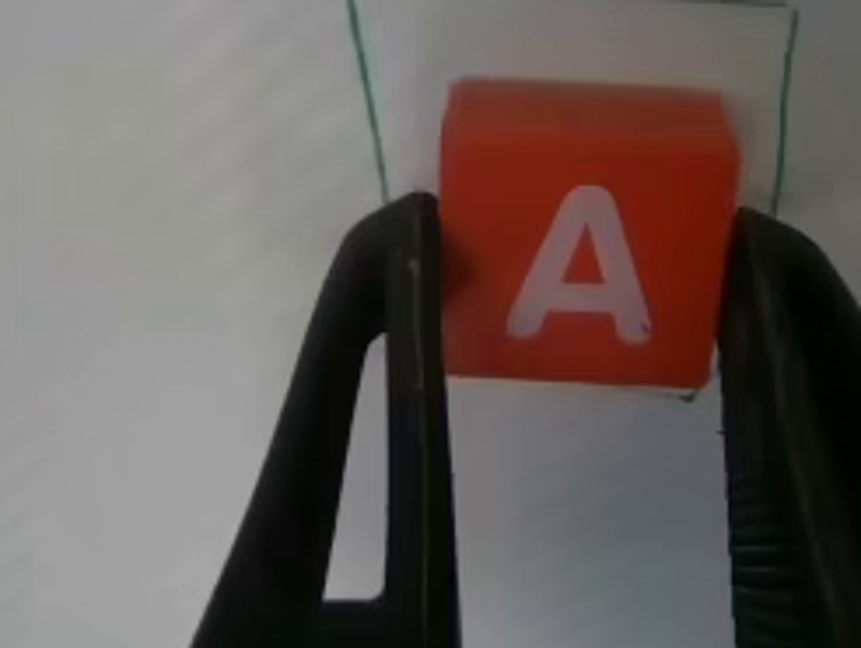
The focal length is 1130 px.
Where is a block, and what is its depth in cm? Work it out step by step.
Position in the image: (586, 190)
Edge pixels: (577, 379), (594, 85)
Apparent size = √((594 − 577)² + (379 − 85)²) = 294 px
Physical size ≈ 3.1 cm
Distance from the camera = focal length × physical size / apparent size = 1130 × 3.1 / 294 = 11.9 cm
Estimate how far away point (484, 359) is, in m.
0.122
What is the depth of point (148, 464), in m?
0.150
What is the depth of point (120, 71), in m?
0.126
